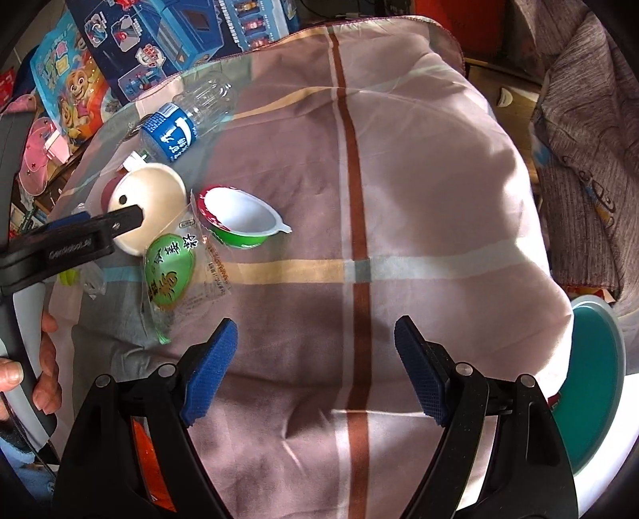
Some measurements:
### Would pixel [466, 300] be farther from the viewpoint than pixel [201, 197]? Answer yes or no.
No

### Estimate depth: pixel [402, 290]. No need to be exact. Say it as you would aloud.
Thirteen centimetres

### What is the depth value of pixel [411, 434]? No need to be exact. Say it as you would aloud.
Nine centimetres

